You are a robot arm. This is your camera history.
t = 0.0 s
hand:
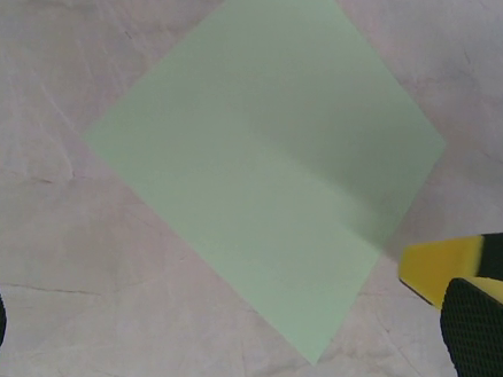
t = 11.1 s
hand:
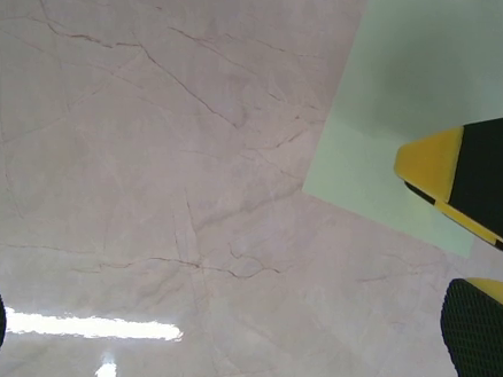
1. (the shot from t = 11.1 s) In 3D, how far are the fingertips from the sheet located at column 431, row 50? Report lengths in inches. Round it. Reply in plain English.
Distance from the fingertips to the sheet located at column 431, row 50: 10 in.
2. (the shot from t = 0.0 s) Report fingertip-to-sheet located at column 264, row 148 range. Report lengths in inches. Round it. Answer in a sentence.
The distance from the fingertips to the sheet located at column 264, row 148 is 7 in.
